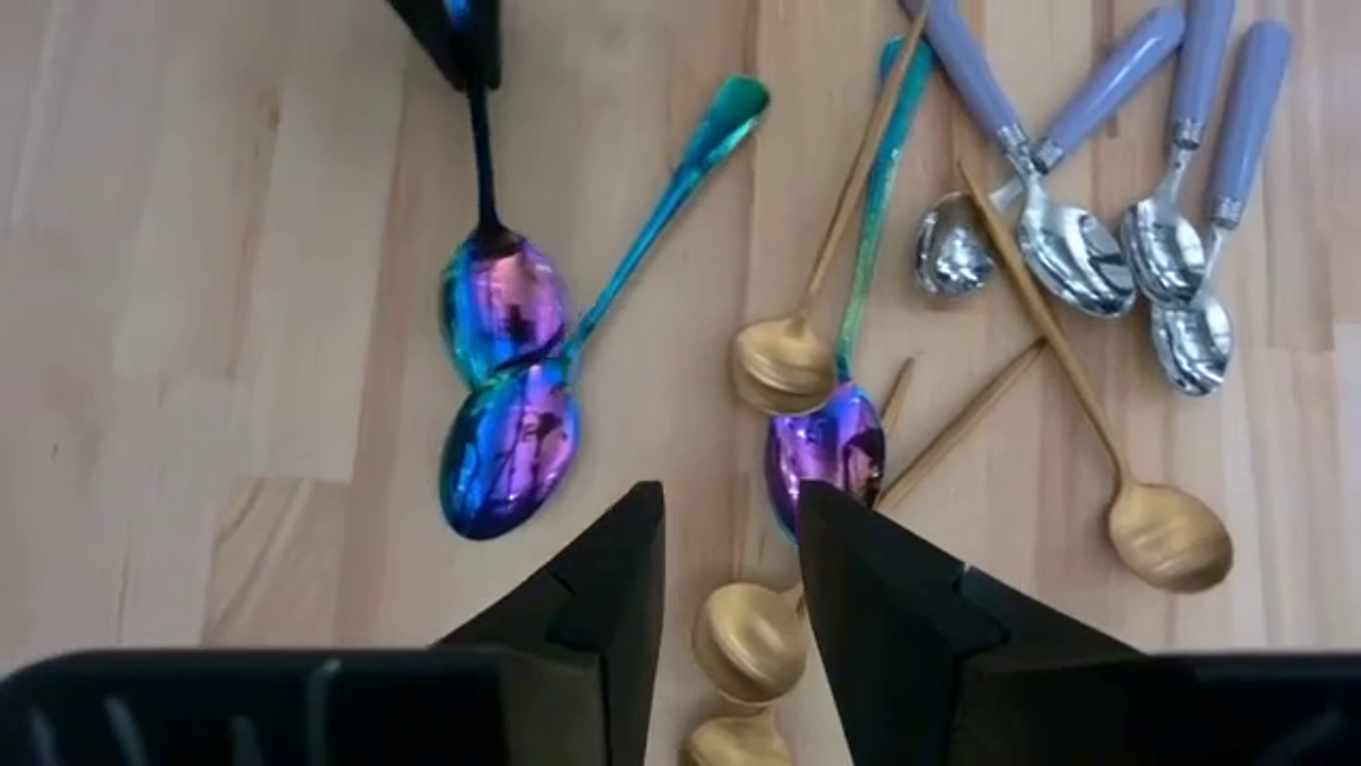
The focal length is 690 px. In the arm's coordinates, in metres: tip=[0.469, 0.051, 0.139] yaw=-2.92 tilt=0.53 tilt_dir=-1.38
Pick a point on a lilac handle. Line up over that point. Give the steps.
Lilac handle: at (1183, 124)
Where the gripper would land: (697, 510)
Gap right in the picture ~ 0.193 m
Gap up in the picture ~ 0.150 m
Picture right, in the arm's axes = (cos(yaw), sin(yaw)) = (cos(-2.92), sin(-2.92)) = (-0.976, -0.220)
Picture up, in the arm's axes = (-sin(yaw), cos(yaw)) = (0.220, -0.976)
Move = gap right * picture right + gap up * picture up = 0.193 * (-0.976, -0.220) + 0.150 * (0.220, -0.976) = (-0.155, -0.189) m
Target = tip + move = (0.469, 0.051) + (-0.155, -0.189) = (0.314, -0.138) m
Length of the move = sqrt((-0.155)**2 + (-0.189)**2) = 0.244 m
Lined up to begin with (within 0.02 m)? 0.244 >= 0.02, so no
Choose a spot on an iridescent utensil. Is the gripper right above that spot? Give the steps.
Iridescent utensil: at (517, 428)
Where the gripper would land: (697, 510)
Gap right in the picture ~ -0.062 m
Gap up in the picture ~ 0.026 m
Picture right, in the arm's axes = (cos(yaw), sin(yaw)) = (cos(-2.92), sin(-2.92)) = (-0.976, -0.220)
Picture up, in the arm's axes = (-sin(yaw), cos(yaw)) = (0.220, -0.976)
Move = gap right * picture right + gap up * picture up = -0.062 * (-0.976, -0.220) + 0.026 * (0.220, -0.976) = (0.066, -0.012) m
Target = tip + move = (0.469, 0.051) + (0.066, -0.012) = (0.535, 0.039) m
Length of the move = sqrt(0.066**2 + (-0.012)**2) = 0.067 m
Lined up (within 0.02 m)? 0.067 >= 0.02, so no
